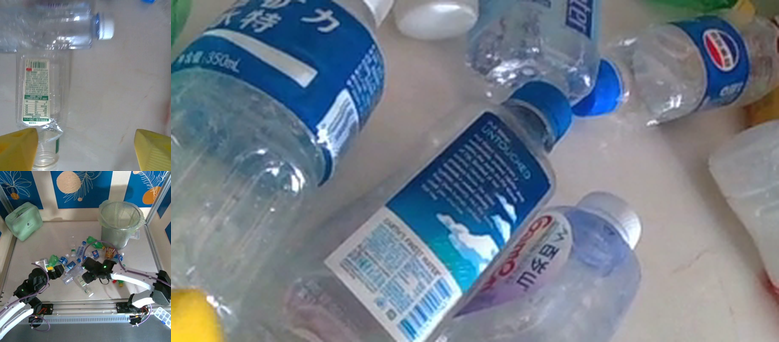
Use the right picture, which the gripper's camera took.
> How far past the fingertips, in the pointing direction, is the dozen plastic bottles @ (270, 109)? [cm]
11.1 cm
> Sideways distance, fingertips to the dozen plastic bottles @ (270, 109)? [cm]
8.4 cm to the left
